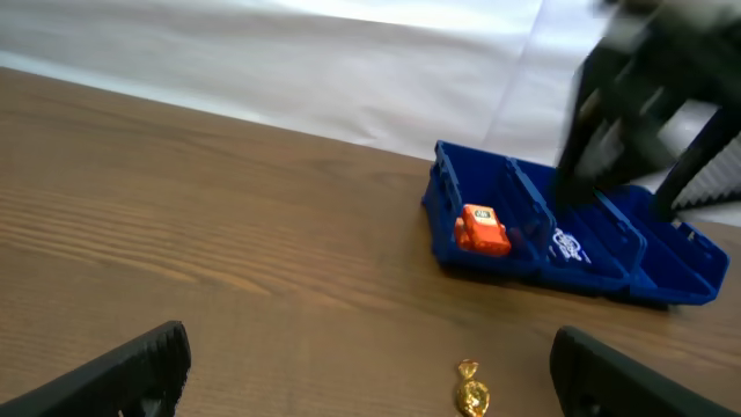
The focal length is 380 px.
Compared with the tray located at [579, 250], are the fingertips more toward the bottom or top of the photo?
bottom

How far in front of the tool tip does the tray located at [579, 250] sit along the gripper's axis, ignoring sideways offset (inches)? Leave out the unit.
11.4

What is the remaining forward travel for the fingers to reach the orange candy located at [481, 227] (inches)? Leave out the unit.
11.1

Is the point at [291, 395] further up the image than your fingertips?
no

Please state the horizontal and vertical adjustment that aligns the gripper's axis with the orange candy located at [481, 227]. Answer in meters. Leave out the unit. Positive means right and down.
[0.107, 0.119]

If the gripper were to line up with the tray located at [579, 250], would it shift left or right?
right

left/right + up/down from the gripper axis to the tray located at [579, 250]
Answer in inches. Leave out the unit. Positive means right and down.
[8.6, 5.8]

